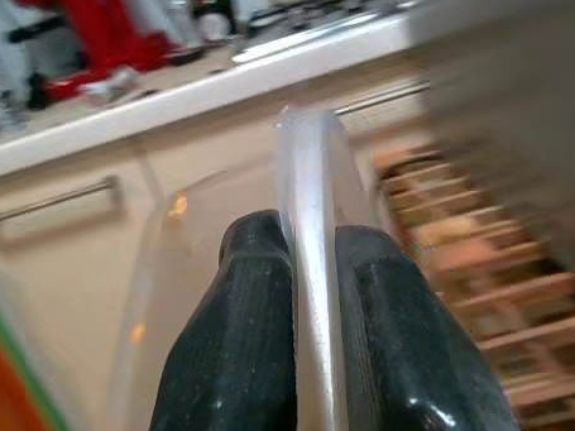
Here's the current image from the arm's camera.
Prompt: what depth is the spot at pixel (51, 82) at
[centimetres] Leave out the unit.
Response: 89.9

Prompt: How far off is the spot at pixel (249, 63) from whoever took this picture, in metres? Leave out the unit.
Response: 0.622

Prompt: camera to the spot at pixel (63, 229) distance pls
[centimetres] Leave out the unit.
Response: 68.0

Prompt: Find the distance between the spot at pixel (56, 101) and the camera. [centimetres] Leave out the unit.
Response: 88.9

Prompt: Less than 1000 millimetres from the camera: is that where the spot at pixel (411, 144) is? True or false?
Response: True

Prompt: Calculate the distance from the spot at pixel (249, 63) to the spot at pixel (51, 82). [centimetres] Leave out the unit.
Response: 47.5

